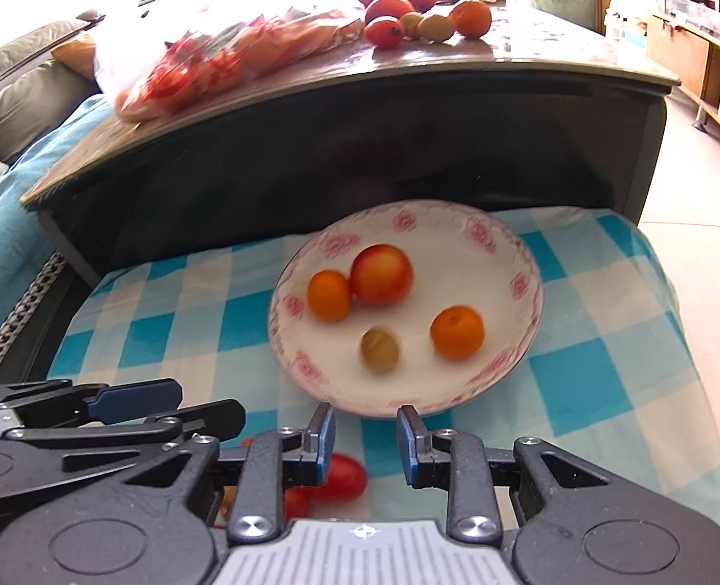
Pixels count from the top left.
How do the spot at (195,475) and the spot at (267,404) compare, which is closer to the camera?
Answer:
spot at (195,475)
distance camera the spot at (92,186)
Use cm. Just the number.
Answer:
30.2
Which object, the spot at (190,364) or the spot at (614,304), has more distance to the camera?
Answer:
spot at (190,364)
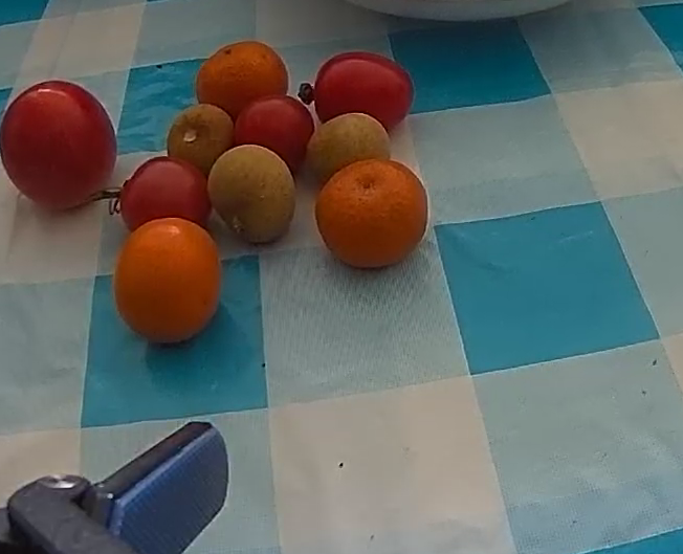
How do the spot at (442,552) and the spot at (402,153) compare, which is closer to the camera?
Answer:
spot at (442,552)
distance camera the spot at (70,404)
Use cm. Just the number.
Answer:
21.7
Which object, the spot at (188,348) or the spot at (184,9), has more distance to the camera?
Answer:
spot at (184,9)
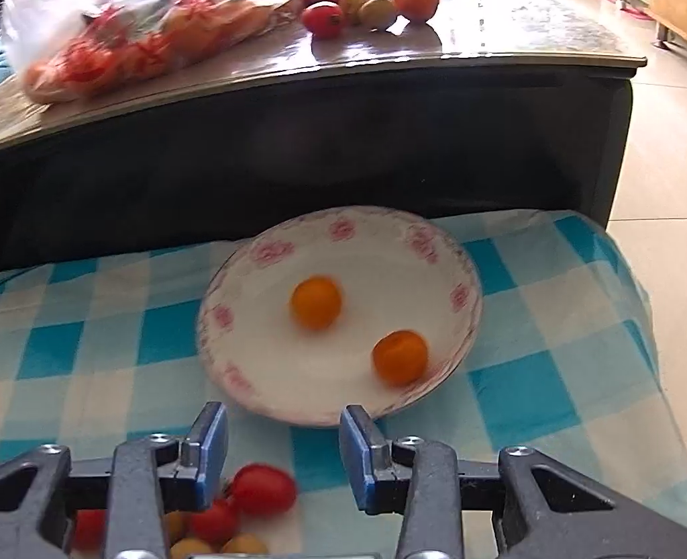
How do the spot at (120,506) and the spot at (43,242) compare, which is closer to the camera?
Answer:
spot at (120,506)
distance camera the spot at (241,288)
Use cm. Just the number.
Answer:
35.2
Which object, the spot at (444,48) or the spot at (63,351), has more distance to the camera?
Answer:
spot at (63,351)
